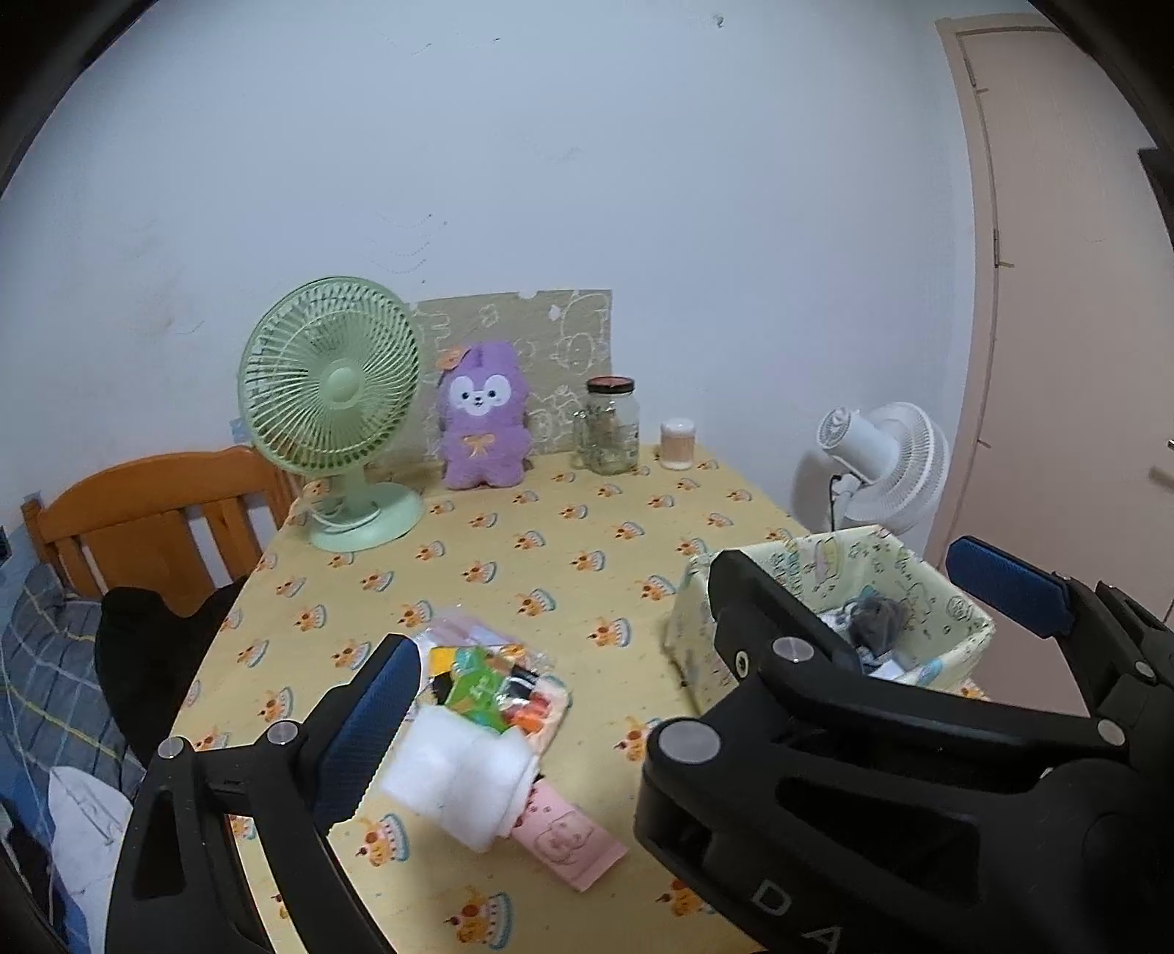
Suppose the purple plush toy and the green desk fan traded spots. Would the purple plush toy then be nearer the camera than the green desk fan? -> yes
Suppose the planner flips the frame vertically. Which side, right or left, holds the green desk fan? -> left
If the true camera distance of the purple plush toy were mistakenly recorded as the distance of the green desk fan, would the recorded value for the green desk fan be too high or too low? -> too high
